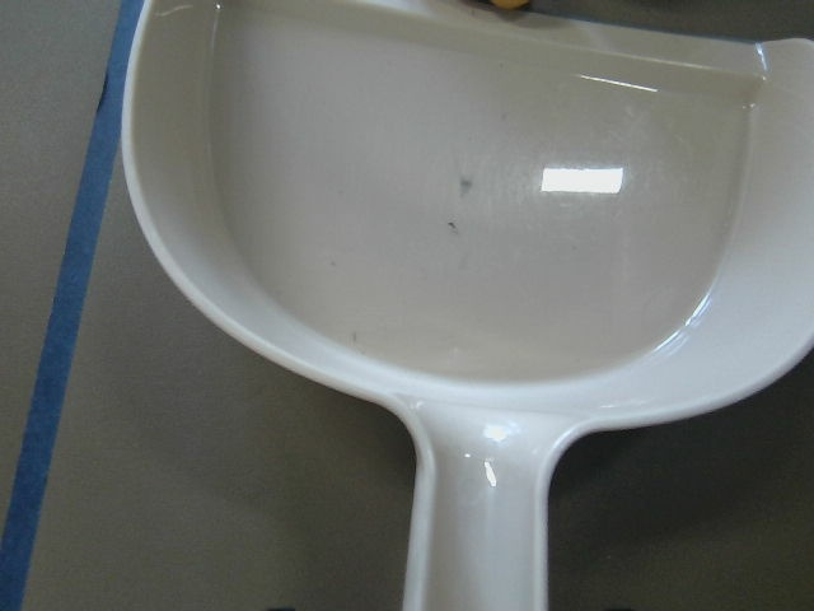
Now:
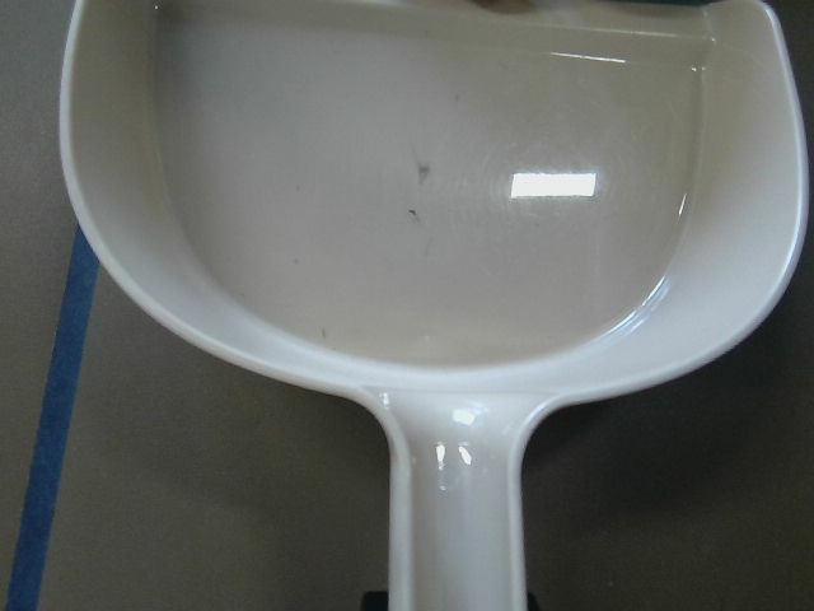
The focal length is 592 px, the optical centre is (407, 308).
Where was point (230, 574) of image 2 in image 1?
[228, 546]
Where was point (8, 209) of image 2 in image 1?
[8, 174]
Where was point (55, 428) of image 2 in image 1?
[50, 396]
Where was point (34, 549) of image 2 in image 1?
[26, 518]
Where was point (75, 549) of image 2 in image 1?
[68, 519]
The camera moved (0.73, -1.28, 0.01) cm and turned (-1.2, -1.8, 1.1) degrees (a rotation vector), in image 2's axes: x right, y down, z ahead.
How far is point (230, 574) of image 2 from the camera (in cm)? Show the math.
In image 1: (228, 546)
Lens distortion: small
Corrected for the turn = (228, 546) rotated by (1.2, 1.8, -1.1) degrees = (254, 533)
Parallax in y = 533 - 574 = -41 px
Pixels from centre = 533 - 308 = 225 px
Depth = (focal length · move down - pixels from centre · move ahead) / parallax = (592 · (-1.28) - 225 · 0.01) / (-41) = (-757.76 - 2.25) / (-41) = -760.01 / (-41) = 18.5 cm
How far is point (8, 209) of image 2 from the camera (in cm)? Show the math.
In image 1: (8, 174)
Lens distortion: small
Corrected for the turn = (8, 174) rotated by (1.2, 1.8, -1.1) degrees = (30, 171)
Parallax in y = 171 - 209 = -38 px
Pixels from centre = 171 - 308 = -137 px
Depth = (focal length · move down - pixels from centre · move ahead) / parallax = (592 · (-1.28) - (-137) · 0.01) / (-38) = (-757.76 - (-1.37)) / (-38) = -756.39 / (-38) = 19.9 cm
